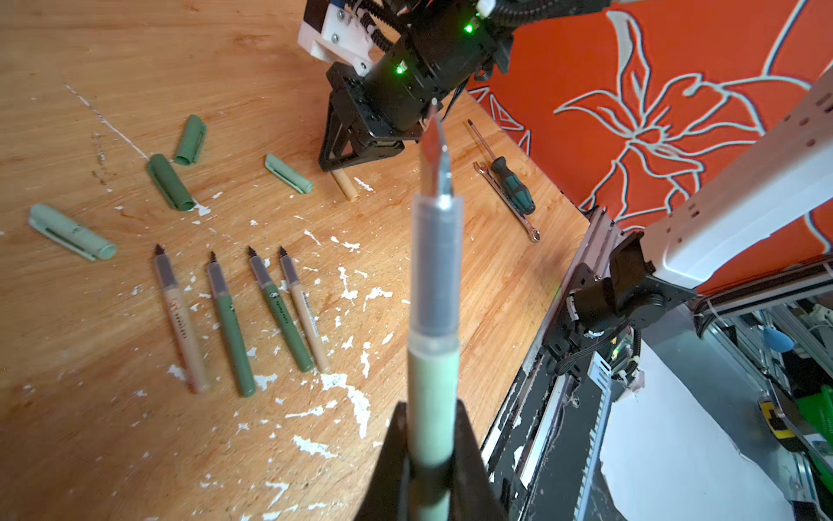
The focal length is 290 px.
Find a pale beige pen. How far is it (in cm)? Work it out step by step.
Position in the image: (175, 301)
Opposite edges: (157, 244), (203, 392)
Span in the image = sqrt((203 - 157)^2 + (392 - 244)^2) = 155 px
True span ≈ 12.4 cm
Distance from the camera = focal length * true span / span in the image = 290 * 12.4 / 155 = 23.2 cm
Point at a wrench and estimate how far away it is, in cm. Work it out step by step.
Position in the image: (481, 167)
Opposite edges: (476, 162), (539, 240)
Span in the image = sqrt((539 - 476)^2 + (240 - 162)^2) = 100 px
True span ≈ 16.8 cm
Distance from the camera = focal length * true span / span in the image = 290 * 16.8 / 100 = 48.7 cm
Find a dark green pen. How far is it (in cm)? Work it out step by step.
Position in the image: (224, 305)
Opposite edges: (210, 254), (249, 396)
Span in the image = sqrt((249 - 210)^2 + (396 - 254)^2) = 147 px
True span ≈ 12.3 cm
Distance from the camera = focal length * true span / span in the image = 290 * 12.3 / 147 = 24.3 cm
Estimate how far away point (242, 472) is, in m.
0.211
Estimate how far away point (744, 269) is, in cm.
56.2
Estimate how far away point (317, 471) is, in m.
0.230
